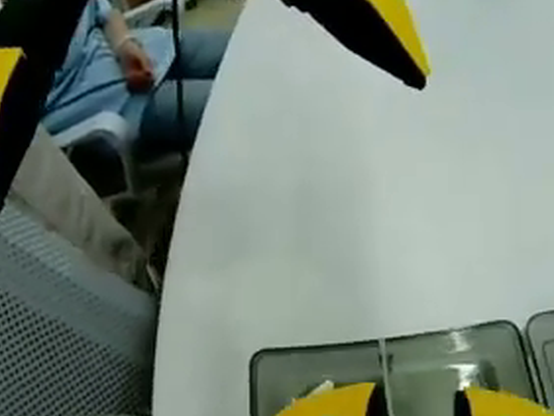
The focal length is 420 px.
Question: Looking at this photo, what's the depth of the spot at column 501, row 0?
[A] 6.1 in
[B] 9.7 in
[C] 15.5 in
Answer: [C] 15.5 in

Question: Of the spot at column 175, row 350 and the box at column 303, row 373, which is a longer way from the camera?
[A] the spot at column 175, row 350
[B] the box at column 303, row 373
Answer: [A] the spot at column 175, row 350

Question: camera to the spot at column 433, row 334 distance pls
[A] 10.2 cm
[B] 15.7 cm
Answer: [B] 15.7 cm

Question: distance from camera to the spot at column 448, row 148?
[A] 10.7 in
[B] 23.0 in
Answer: [A] 10.7 in

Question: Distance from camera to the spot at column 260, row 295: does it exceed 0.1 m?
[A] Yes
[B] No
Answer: [A] Yes

